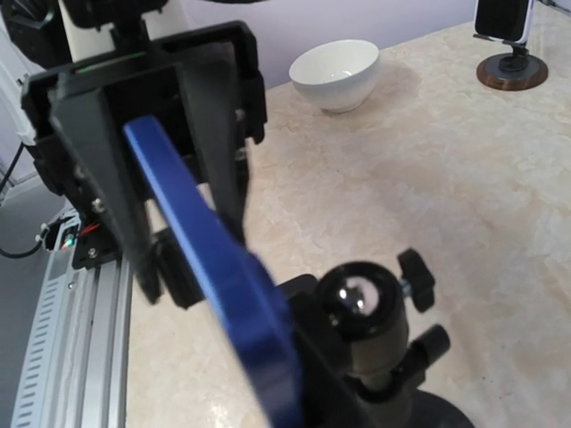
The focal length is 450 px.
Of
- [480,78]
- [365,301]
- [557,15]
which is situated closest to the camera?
[365,301]

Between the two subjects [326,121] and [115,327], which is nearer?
[115,327]

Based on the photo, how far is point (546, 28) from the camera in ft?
2.00

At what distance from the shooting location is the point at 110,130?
15.3 centimetres

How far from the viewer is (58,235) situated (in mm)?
603

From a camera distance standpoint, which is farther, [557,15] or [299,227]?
[557,15]

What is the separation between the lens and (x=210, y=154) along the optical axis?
0.500ft

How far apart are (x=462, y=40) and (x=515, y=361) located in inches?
20.57

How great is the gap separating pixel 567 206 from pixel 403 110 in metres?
0.25

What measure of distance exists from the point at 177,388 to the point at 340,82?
0.38 metres

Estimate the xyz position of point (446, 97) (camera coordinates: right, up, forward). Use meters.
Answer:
(0.211, 0.149, 0.552)

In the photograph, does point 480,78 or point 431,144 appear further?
point 480,78

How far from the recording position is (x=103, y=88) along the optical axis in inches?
6.37

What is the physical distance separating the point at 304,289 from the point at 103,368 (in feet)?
0.69

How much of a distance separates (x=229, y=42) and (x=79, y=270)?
0.43 metres

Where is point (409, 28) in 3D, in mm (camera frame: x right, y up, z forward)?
(221, 319, 736)

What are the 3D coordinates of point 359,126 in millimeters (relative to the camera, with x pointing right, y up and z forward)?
(99, 111, 563)

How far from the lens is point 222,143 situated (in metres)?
0.15

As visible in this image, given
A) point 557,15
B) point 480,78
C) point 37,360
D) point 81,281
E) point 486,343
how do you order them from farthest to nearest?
point 557,15 > point 480,78 > point 81,281 > point 37,360 > point 486,343

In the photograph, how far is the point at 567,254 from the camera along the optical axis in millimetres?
344

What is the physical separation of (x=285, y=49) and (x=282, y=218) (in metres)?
0.36

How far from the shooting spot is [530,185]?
0.41 metres

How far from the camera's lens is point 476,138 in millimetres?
480
